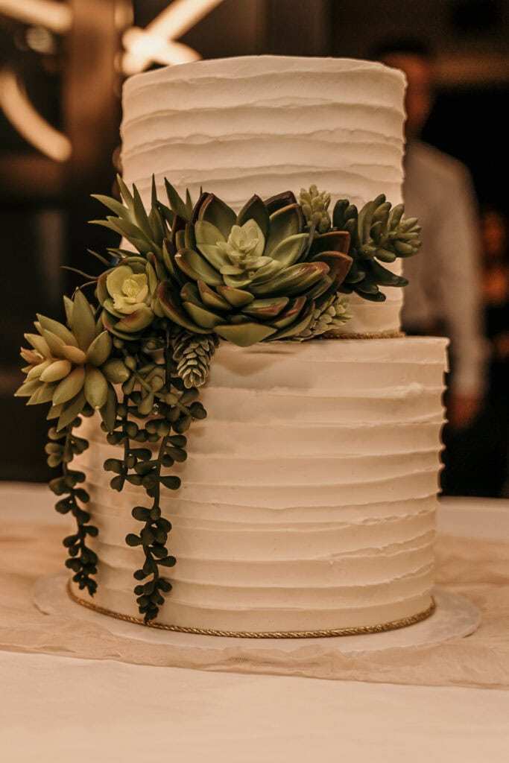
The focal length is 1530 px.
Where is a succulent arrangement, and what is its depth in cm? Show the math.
Location: (184, 334)
Edges: (50, 486), (321, 193)
Apparent size = √((321 − 50)² + (486 − 193)²) = 399 px
Actual size ≈ 21.2 cm
Depth = focal length × actual size / apparent size = 1530 × 21.2 / 399 = 81.3 cm
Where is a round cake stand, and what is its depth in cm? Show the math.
Location: (255, 649)
Edges: (36, 603), (472, 631)
Apparent size = √((472 − 36)² + (631 − 603)²) = 437 px
Actual size ≈ 24.0 cm
Depth = focal length × actual size / apparent size = 1530 × 24.0 / 437 = 84.0 cm
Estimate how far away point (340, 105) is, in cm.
85.8
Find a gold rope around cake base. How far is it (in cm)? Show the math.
Location: (253, 632)
Edges: (70, 596), (431, 614)
Apparent size = √((431 − 70)² + (614 − 596)²) = 361 px
Actual size ≈ 20.2 cm
Depth = focal length × actual size / apparent size = 1530 × 20.2 / 361 = 85.6 cm
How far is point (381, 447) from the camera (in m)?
0.847
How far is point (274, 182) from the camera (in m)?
0.853
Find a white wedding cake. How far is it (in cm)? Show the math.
Location: (288, 409)
Edges: (275, 57), (297, 629)
Apparent size = √((297 − 275)² + (629 − 57)²) = 572 px
Actual size ≈ 31.9 cm
Depth = focal length × actual size / apparent size = 1530 × 31.9 / 572 = 85.3 cm
